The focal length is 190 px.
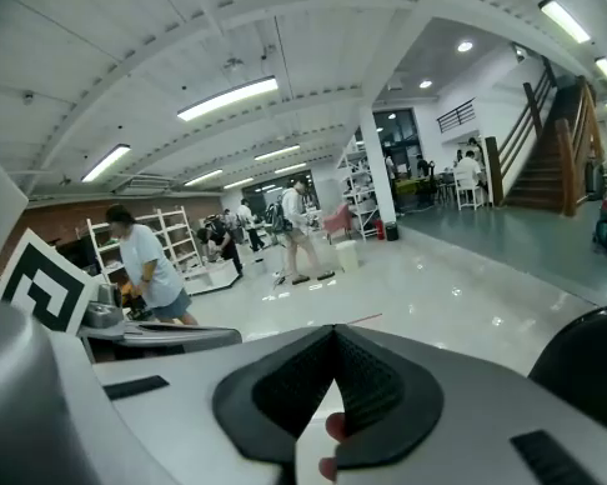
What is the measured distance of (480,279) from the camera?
4.387 feet

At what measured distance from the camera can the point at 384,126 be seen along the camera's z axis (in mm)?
4236

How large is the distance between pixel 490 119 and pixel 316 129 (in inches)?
155.21

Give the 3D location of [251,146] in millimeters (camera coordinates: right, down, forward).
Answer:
(-1402, -2447, 4582)

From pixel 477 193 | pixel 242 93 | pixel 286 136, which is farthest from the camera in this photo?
pixel 286 136

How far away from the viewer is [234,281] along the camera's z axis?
11.910 feet

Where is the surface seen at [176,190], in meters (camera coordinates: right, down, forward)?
(-3.502, -1.361, 4.723)

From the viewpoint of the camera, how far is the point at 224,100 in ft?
5.721

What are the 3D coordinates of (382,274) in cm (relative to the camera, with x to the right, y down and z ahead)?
(99.2, 41.4, 223.1)

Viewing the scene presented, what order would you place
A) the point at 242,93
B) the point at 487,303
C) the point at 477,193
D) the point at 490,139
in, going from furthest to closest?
the point at 477,193 > the point at 490,139 > the point at 242,93 > the point at 487,303

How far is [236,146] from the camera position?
14.217ft

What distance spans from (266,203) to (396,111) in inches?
172.47

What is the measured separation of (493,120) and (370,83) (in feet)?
8.012

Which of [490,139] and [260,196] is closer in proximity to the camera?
[490,139]

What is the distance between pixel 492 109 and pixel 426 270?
3.431 meters

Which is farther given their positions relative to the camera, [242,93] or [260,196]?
[260,196]

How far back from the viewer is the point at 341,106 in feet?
11.041

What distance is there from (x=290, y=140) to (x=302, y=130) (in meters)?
0.426

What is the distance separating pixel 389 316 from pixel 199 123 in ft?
12.642

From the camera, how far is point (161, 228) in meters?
4.473

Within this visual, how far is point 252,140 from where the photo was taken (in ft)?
13.913

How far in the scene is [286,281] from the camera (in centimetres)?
294.6
